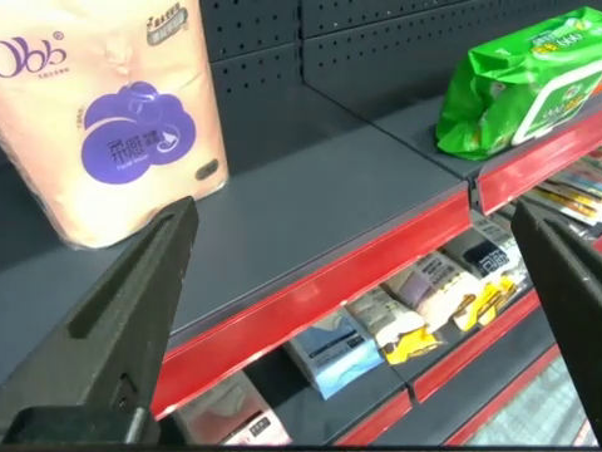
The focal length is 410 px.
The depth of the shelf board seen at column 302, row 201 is 0.392 m.
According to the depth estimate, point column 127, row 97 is 0.307 m from the camera.
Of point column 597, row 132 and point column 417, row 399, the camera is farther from point column 417, row 399.
